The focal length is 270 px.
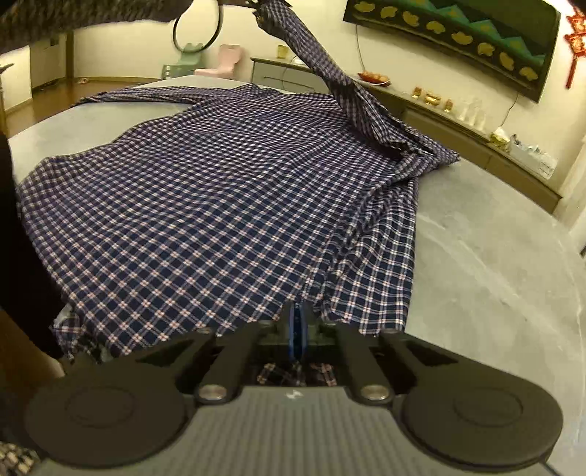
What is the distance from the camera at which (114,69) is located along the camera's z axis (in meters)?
2.58

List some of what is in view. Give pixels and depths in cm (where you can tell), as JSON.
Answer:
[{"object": "grey table", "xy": [494, 256], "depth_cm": 29.2}, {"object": "long low sideboard", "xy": [457, 124], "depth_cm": 130.3}, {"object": "navy checked shirt", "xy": [219, 190]}]

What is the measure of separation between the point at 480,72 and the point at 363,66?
85.9 cm

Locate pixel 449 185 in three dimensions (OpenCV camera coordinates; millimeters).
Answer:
(284, -122, 427)

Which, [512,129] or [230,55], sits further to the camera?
[230,55]

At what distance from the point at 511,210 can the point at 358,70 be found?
1.74 metres

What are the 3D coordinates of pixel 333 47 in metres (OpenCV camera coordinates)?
(0.306, -1.533, 1.599)

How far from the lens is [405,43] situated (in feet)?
4.45

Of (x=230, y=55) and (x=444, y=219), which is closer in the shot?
(x=444, y=219)

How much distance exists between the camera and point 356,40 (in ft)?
4.89

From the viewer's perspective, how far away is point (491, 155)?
1.25m

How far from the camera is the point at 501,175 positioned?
4.196 ft

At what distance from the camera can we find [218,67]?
6.695 feet

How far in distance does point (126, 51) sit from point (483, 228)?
159.62 inches

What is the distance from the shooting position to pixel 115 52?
94.10 inches

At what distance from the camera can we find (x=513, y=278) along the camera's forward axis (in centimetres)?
26.7

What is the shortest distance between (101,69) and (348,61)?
12.212 feet

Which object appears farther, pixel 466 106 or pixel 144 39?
pixel 144 39
